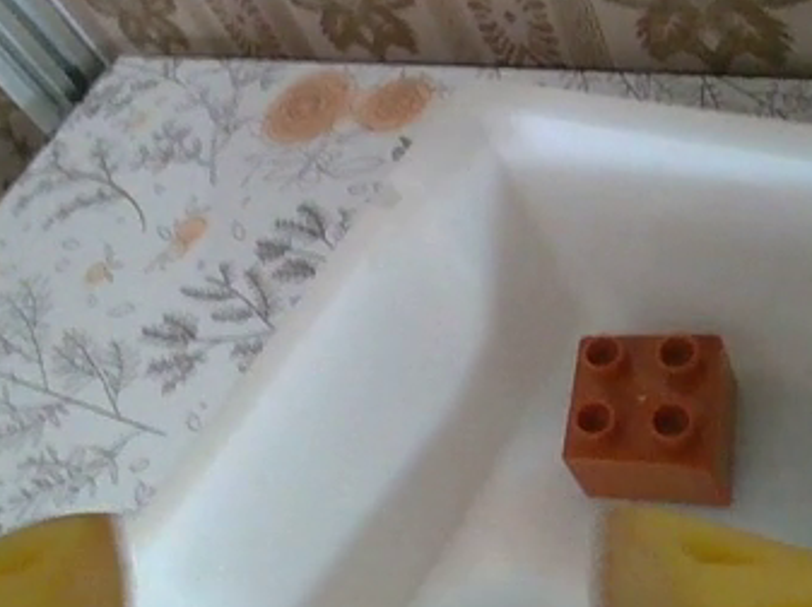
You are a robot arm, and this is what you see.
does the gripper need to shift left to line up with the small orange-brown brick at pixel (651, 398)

no

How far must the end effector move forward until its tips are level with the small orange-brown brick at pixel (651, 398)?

The small orange-brown brick at pixel (651, 398): 0.094 m.

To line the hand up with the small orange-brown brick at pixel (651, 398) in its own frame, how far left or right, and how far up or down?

It's 0.064 m right and 0.052 m down in the gripper's frame.

